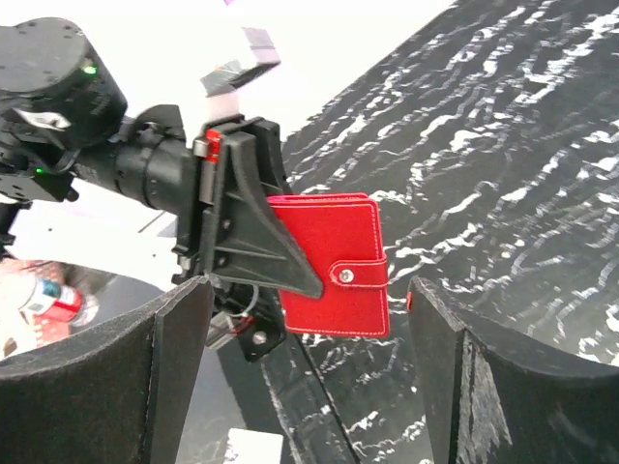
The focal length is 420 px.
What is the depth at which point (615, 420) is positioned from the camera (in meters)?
0.047

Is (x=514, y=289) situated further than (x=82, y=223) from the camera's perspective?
No

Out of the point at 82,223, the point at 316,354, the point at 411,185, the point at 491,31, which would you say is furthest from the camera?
the point at 491,31

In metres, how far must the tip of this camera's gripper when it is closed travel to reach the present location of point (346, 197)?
0.130

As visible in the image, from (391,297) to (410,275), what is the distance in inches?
1.54

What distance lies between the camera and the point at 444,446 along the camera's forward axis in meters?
0.104

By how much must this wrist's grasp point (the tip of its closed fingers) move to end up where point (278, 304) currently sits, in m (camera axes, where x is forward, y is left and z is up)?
(0.490, 0.046, -0.090)

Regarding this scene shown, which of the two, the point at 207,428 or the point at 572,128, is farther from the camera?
the point at 207,428

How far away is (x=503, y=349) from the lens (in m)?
0.078

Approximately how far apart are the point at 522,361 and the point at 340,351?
19.73 inches

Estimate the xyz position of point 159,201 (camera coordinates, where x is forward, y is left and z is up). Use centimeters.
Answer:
(29.5, 10.4, 2.1)

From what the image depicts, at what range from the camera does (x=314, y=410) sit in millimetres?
535

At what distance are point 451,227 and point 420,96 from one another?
254 millimetres

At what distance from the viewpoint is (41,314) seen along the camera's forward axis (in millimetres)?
767

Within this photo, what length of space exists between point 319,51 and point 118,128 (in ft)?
1.889

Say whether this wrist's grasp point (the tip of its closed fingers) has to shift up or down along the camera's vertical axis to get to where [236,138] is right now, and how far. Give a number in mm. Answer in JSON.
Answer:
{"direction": "up", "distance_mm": 76}

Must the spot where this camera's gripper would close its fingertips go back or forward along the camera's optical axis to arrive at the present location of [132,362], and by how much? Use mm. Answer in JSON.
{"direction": "back", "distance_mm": 59}

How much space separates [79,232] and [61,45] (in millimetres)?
327

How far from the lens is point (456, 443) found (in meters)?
0.095

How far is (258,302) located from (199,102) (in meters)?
0.445

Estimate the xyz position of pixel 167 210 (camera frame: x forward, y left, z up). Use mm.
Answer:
(297, 98, 15)

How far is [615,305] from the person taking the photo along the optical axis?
1.391 feet

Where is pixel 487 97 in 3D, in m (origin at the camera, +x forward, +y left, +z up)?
(0.620, -0.270, 0.204)

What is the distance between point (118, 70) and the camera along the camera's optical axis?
0.652 m

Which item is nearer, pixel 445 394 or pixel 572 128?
pixel 445 394

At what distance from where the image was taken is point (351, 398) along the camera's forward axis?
0.518m

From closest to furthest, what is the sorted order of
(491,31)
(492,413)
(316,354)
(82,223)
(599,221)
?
(492,413)
(599,221)
(82,223)
(316,354)
(491,31)
